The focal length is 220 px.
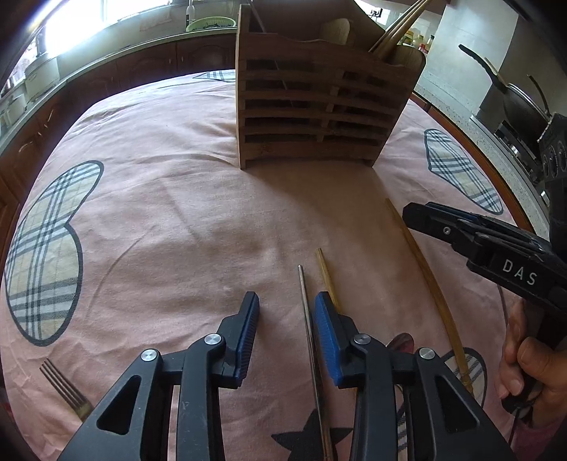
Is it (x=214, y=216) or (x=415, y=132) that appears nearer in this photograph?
(x=214, y=216)

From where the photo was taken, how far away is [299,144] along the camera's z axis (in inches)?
6.89

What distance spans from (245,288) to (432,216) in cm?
13.1

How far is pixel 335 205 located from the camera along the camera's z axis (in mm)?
172

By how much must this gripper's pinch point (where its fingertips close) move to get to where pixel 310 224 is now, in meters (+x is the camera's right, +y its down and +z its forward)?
(0.018, -0.048, 0.028)

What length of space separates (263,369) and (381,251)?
117 millimetres

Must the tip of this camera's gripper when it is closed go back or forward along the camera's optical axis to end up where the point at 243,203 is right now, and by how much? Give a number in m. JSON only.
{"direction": "forward", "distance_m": 0.029}

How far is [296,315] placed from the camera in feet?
0.40

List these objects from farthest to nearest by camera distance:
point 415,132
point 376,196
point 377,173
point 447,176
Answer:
1. point 415,132
2. point 447,176
3. point 377,173
4. point 376,196

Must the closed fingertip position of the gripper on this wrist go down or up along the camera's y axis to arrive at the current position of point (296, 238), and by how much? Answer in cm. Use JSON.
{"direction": "up", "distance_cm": 3.8}

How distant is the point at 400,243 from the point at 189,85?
1.286ft

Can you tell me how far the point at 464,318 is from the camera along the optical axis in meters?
0.13

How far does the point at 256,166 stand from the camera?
18.2 centimetres

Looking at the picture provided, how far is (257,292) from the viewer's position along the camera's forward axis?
0.417 ft

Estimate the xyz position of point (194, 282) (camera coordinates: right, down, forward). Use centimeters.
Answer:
(-5.7, 2.4, 12.3)

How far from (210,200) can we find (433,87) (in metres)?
0.85

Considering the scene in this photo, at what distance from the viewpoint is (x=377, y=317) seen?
12.9 cm

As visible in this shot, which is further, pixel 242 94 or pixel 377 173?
pixel 377 173

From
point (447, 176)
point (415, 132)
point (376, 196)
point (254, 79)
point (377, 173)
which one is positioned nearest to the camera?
point (254, 79)

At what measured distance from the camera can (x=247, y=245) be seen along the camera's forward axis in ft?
0.47

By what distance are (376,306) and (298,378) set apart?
0.07 metres

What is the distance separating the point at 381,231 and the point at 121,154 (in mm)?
273

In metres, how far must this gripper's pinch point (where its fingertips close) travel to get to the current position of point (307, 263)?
0.03

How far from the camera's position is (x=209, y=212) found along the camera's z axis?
0.493 feet

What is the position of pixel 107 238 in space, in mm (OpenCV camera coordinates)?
(-136, -3, 124)

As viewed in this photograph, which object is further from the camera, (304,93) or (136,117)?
(136,117)

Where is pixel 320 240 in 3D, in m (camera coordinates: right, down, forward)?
(0.023, -0.001, 0.153)
